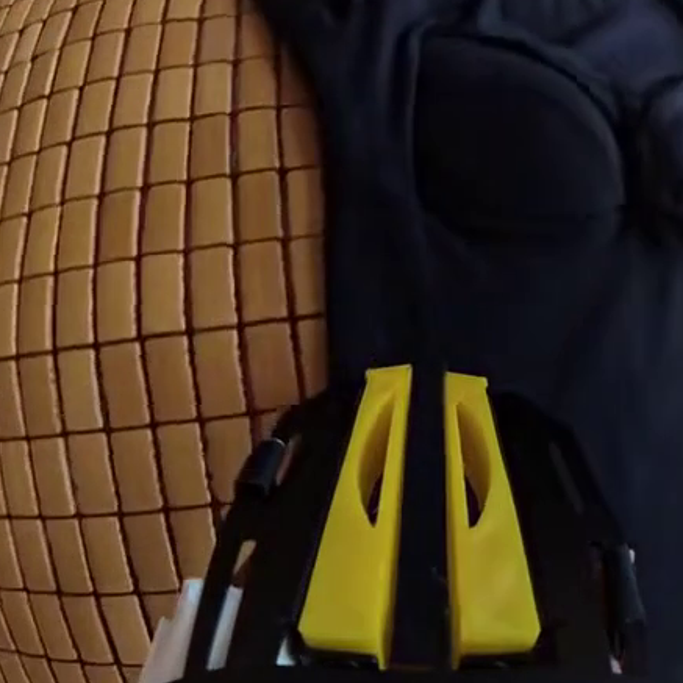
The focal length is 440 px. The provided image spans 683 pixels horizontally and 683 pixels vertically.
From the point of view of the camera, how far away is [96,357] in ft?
0.589

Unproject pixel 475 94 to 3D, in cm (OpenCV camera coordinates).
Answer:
(5.8, -11.7, 18.1)

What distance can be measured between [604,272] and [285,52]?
7.78 inches

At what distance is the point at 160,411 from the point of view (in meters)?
0.178

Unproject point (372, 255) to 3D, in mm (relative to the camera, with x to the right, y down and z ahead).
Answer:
(12, -35, 177)

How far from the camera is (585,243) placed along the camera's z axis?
17.8 cm

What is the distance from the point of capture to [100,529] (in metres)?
0.171

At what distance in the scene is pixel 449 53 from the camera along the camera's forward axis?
0.189 m

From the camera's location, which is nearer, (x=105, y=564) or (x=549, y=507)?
(x=549, y=507)

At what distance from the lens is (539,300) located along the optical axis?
0.176 metres

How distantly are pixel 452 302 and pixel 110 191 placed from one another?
16.7 cm

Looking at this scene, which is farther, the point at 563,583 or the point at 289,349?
the point at 289,349

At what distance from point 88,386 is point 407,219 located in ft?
0.502

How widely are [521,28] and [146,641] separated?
368 millimetres

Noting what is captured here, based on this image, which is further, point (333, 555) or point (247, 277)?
point (247, 277)

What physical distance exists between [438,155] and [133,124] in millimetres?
151

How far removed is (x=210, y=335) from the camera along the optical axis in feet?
0.598

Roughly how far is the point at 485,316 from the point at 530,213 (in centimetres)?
5.1

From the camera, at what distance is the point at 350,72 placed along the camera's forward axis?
183mm

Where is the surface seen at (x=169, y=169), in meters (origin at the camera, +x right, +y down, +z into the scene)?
(-0.083, -0.080, 0.195)

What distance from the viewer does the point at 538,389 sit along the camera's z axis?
174 mm
